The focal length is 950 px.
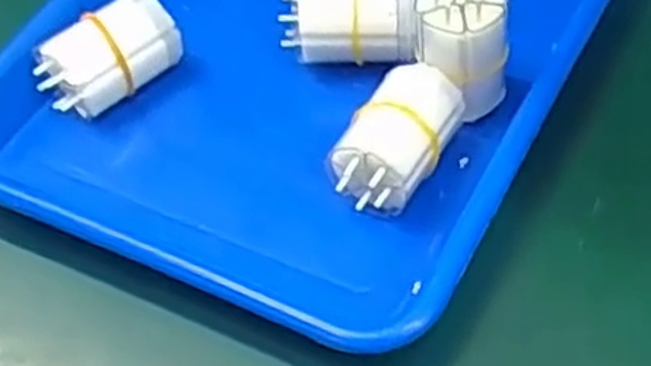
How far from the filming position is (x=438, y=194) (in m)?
0.413

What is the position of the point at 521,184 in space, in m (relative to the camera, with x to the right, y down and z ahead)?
(0.086, 0.001, 0.415)

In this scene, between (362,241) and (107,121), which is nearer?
(362,241)

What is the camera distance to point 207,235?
415 mm

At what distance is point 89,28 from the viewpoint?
0.456 metres

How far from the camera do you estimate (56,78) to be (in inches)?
18.04

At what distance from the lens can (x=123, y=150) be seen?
0.459m

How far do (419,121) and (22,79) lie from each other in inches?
7.53

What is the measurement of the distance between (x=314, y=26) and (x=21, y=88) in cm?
13.9

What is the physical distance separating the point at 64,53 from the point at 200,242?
0.117 metres

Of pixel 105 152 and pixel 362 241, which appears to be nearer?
pixel 362 241

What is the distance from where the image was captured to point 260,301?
1.229ft

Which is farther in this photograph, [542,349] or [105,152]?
[105,152]

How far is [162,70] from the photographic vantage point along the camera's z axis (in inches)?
18.65

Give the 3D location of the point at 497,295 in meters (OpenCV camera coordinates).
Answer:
(0.070, 0.046, 0.386)

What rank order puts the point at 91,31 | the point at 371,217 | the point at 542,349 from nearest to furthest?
the point at 542,349 < the point at 371,217 < the point at 91,31

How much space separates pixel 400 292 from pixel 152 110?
0.160m

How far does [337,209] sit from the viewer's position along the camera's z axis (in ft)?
1.370

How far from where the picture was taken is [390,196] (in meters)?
0.393

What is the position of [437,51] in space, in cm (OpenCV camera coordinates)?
(4.8, -5.7, 41.2)

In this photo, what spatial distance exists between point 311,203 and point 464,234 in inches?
3.15

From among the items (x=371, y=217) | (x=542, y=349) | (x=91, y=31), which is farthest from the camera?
(x=91, y=31)

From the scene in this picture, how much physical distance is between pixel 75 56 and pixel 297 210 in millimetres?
130
